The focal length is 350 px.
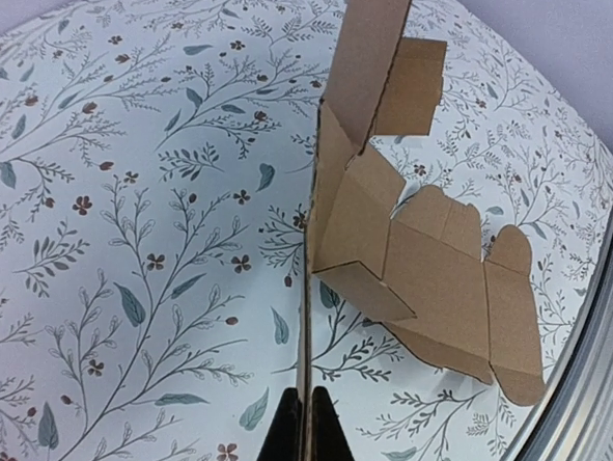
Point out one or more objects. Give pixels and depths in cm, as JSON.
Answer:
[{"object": "sheet", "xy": [411, 259], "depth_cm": 27.5}]

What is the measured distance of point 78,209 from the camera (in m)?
0.237

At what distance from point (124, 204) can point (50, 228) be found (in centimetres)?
6.6

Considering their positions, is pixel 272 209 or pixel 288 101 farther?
pixel 288 101

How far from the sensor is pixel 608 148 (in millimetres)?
501

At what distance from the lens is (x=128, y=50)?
12.39 inches

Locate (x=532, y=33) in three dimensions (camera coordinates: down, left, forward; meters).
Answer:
(-0.377, -0.440, 0.514)

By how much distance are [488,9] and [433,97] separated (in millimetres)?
490

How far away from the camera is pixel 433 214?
0.302 metres

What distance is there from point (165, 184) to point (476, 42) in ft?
1.758

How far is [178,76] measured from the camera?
0.312m

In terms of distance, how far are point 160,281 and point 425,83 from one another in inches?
10.62

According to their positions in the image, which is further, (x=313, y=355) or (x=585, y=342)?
(x=585, y=342)

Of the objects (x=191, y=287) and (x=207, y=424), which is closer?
(x=207, y=424)

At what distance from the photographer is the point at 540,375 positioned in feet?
0.820

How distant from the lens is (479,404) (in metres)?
0.243

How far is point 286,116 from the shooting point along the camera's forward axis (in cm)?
31.8

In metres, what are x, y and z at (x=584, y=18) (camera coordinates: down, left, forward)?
(-0.376, -0.502, 0.417)
